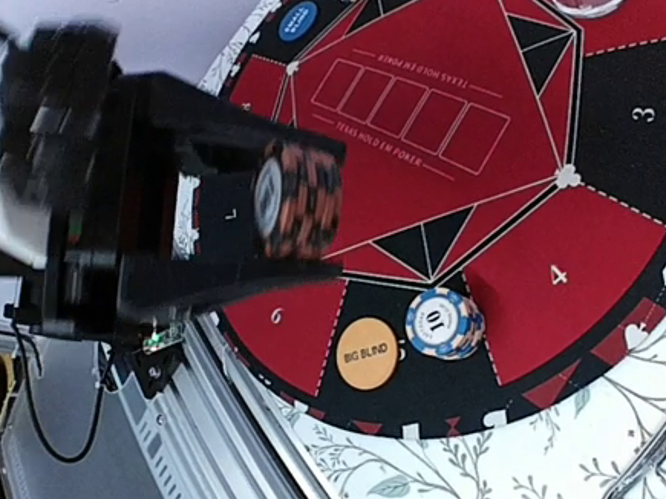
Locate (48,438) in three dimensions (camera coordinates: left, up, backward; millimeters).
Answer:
(409, -258, -633)

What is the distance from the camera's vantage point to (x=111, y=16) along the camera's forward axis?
53.7 centimetres

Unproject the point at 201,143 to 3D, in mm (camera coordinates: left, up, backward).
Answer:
(46, 37, -175)

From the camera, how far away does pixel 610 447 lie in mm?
240

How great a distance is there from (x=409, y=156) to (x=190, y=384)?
0.920ft

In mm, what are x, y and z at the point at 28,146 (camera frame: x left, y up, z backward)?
(60, 21, -90)

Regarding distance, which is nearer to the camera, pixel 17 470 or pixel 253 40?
pixel 253 40

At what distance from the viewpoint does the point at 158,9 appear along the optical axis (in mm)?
562

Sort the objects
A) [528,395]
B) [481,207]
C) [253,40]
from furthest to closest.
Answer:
[253,40]
[481,207]
[528,395]

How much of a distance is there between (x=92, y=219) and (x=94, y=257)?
0.041 feet

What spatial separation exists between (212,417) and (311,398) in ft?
0.381

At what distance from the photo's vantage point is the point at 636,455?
0.230 m

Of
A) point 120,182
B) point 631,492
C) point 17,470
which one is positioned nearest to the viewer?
point 120,182

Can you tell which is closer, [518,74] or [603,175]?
[603,175]

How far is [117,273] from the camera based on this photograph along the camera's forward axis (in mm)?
159

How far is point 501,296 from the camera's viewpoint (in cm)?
30.1

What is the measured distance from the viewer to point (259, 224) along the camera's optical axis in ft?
0.572

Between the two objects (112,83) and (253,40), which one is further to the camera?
(253,40)

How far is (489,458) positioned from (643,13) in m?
0.308

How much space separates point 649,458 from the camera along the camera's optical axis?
0.220 meters

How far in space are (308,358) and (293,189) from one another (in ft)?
0.765

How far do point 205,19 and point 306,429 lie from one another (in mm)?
501

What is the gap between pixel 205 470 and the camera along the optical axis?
1.379ft
